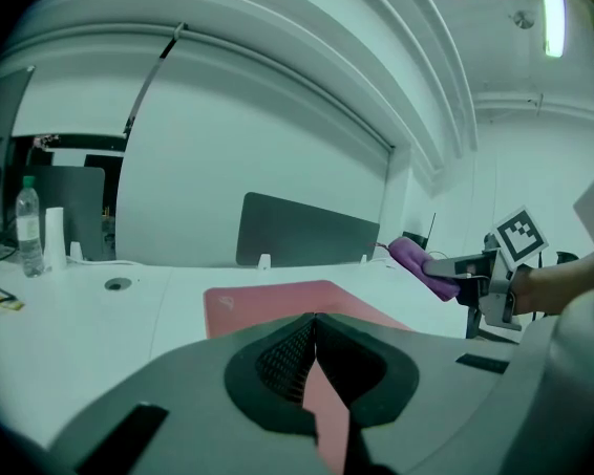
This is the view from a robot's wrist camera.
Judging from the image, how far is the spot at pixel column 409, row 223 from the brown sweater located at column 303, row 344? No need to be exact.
I can't answer that: there isn't a brown sweater in the photo.
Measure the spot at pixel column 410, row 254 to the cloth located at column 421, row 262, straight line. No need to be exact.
Best guess: 0.02 m.
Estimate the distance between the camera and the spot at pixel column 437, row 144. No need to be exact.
About 1.23 m.
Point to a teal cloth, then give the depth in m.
This image doesn't seem to have a teal cloth in it.
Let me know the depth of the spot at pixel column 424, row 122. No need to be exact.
About 0.96 m.
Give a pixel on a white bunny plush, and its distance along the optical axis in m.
I'd need a view that shows the white bunny plush, and this one doesn't.
